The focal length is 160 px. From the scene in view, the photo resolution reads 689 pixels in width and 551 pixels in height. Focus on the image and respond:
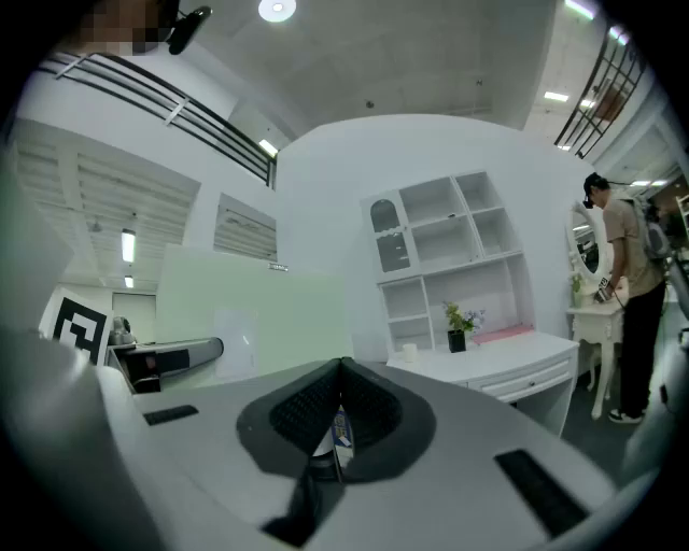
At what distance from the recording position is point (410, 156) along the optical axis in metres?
1.234

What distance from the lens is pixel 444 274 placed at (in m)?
1.070

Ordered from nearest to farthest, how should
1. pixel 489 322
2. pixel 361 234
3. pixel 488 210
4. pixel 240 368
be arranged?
pixel 240 368 < pixel 488 210 < pixel 489 322 < pixel 361 234

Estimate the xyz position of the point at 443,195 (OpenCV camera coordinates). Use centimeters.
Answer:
(75.2, -63.3, 106.4)

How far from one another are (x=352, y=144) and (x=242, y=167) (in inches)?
54.27

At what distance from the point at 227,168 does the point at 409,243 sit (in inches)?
72.68

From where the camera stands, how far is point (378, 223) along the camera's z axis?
3.470 ft

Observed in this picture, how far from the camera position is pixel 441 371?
60.3 centimetres

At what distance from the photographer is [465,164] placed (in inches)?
40.47

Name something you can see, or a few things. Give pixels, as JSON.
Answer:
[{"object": "person", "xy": [642, 312]}, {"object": "white desk", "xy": [490, 361]}]

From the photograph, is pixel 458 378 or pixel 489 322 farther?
pixel 489 322

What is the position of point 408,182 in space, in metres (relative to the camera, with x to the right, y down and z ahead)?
(0.541, -0.812, 1.222)

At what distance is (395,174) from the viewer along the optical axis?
1.278m

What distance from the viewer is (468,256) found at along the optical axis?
983 millimetres

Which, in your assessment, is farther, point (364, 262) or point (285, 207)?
point (285, 207)

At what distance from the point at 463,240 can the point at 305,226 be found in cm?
143.5

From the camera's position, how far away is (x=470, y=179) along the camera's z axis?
0.878 meters

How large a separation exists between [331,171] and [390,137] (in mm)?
730
